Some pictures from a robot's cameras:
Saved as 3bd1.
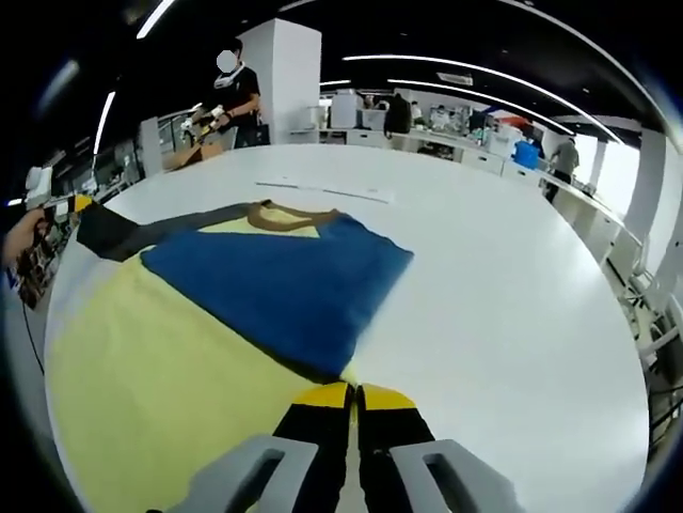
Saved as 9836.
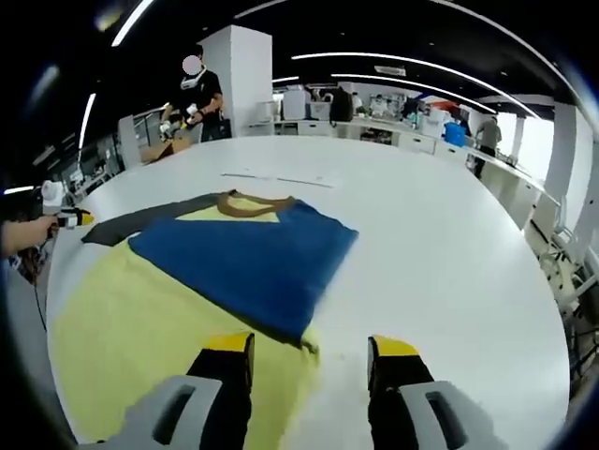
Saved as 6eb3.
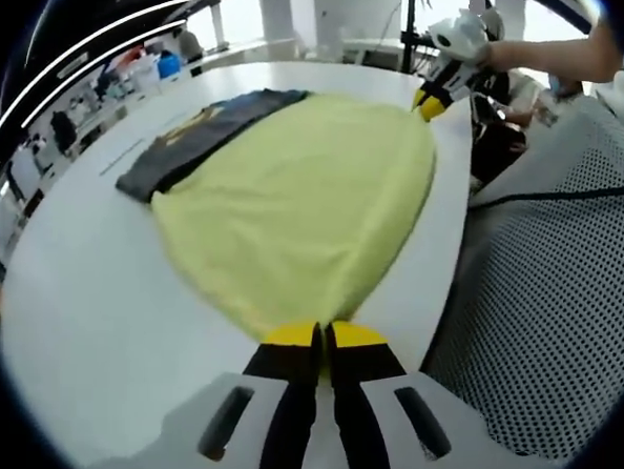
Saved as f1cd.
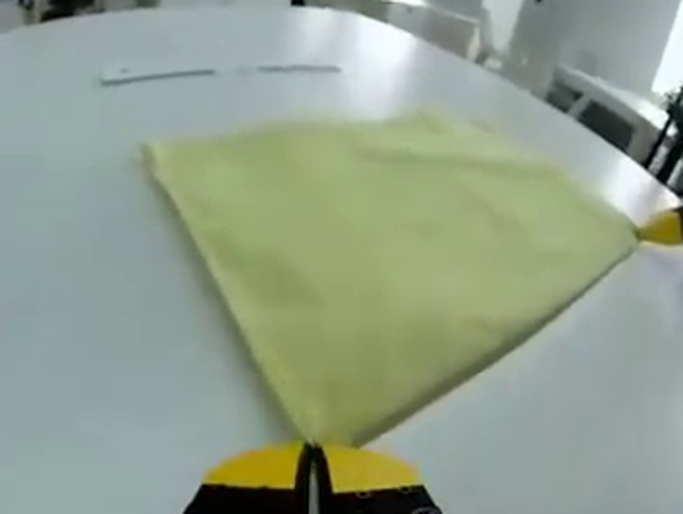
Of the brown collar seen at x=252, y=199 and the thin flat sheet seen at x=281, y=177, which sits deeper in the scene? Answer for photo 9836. thin flat sheet
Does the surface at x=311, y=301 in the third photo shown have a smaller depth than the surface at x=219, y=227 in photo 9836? yep
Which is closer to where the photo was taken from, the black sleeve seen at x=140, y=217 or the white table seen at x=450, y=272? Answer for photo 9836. white table
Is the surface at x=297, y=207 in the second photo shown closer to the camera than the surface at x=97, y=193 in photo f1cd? nope
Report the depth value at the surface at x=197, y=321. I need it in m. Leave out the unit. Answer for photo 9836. 0.141
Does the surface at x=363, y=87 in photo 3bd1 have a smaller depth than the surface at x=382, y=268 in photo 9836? nope
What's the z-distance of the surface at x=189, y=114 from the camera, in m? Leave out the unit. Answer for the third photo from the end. 1.020
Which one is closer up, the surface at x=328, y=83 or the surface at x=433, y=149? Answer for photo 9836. surface at x=433, y=149
